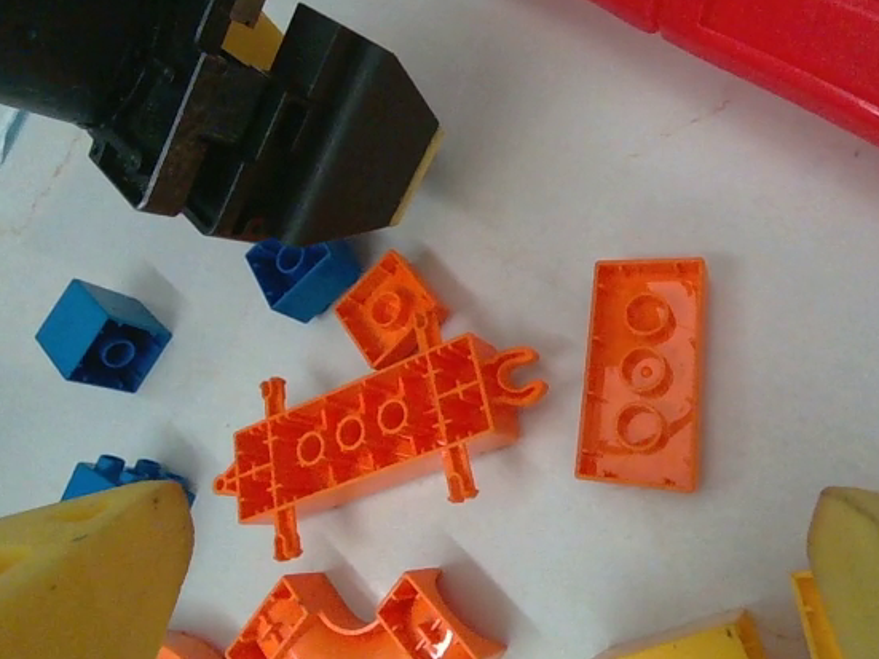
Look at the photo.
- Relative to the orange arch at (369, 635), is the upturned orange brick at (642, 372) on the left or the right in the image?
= right
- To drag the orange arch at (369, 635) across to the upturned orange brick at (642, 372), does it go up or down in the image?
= up
